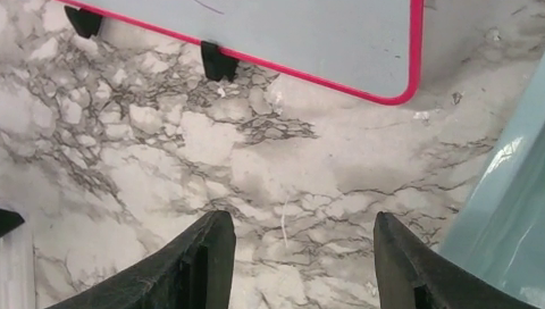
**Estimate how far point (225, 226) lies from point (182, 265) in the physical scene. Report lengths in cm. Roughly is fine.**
4 centimeters

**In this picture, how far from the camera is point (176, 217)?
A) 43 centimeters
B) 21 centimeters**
A

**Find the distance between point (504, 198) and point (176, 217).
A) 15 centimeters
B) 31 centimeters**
B

